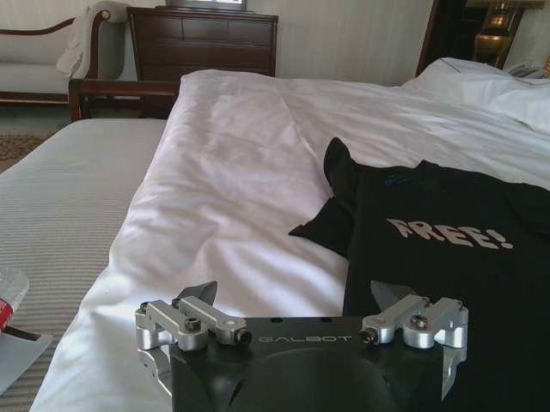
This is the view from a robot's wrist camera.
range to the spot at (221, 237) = 41.0 cm
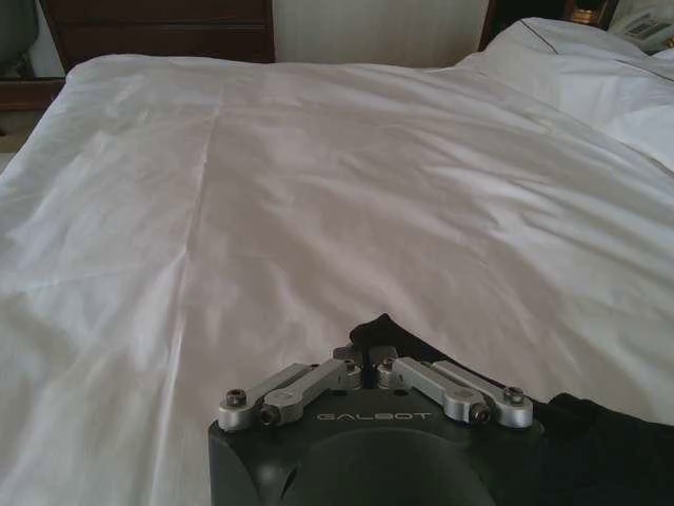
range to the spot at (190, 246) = 44.3 cm
